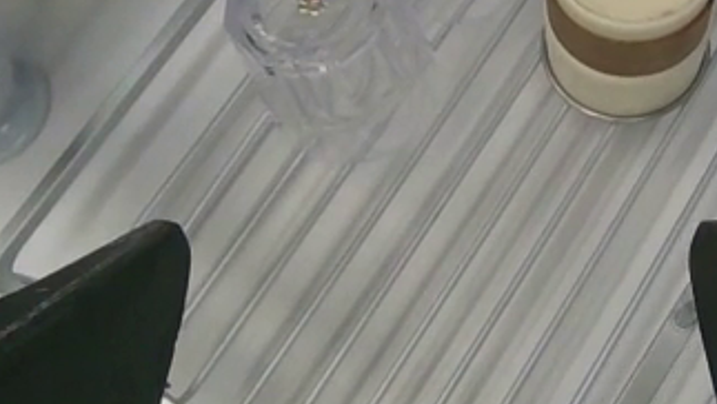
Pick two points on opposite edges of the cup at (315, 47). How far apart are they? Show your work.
True size ≈ 6.6 cm
Endpoints: (256, 80), (405, 0)
Size in pixels = √((405 - 256)² + (80 - 0)²) = 169 px
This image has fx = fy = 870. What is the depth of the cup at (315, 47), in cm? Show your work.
Distance from the camera = focal length × true size / size in pixels = 870 × 6.6 / 169 = 34.0 cm
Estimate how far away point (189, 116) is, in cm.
47.4
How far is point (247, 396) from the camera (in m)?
0.41
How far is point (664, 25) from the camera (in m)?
0.32
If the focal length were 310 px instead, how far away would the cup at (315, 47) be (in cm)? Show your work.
Distance from the camera = focal length × true size / size in pixels = 310 × 6.6 / 169 = 12.1 cm
